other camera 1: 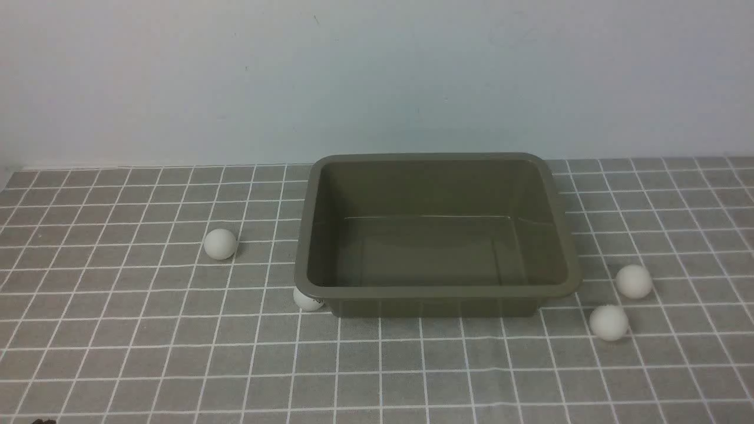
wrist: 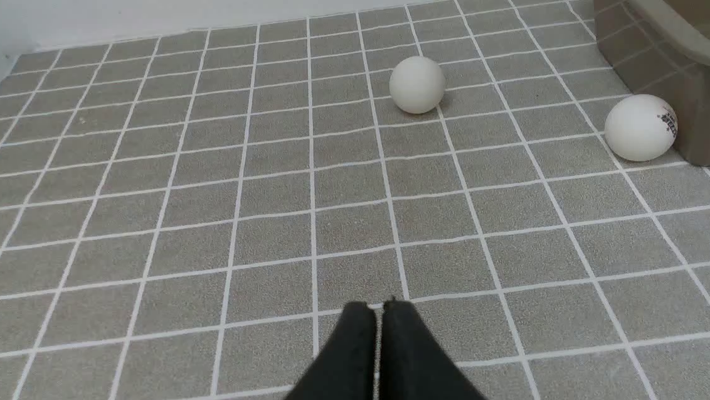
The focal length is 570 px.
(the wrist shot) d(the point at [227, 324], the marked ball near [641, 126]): 25.6 centimetres
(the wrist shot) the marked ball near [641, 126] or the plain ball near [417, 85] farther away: the plain ball
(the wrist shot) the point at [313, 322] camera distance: 27.9 centimetres
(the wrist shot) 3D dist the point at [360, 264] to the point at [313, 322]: 4.3 centimetres
